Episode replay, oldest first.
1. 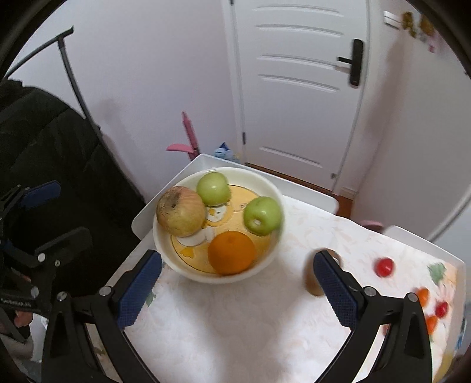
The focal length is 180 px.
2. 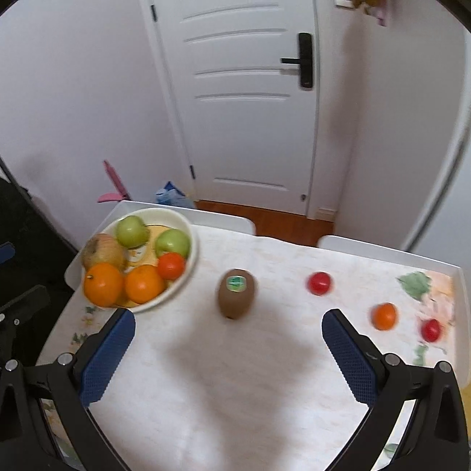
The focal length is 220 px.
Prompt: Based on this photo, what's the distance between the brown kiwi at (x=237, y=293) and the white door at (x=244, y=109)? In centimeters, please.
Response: 101.9

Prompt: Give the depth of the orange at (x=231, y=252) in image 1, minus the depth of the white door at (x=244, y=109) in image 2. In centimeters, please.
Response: -75.2

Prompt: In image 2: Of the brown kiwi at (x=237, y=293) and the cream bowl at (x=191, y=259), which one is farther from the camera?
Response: cream bowl

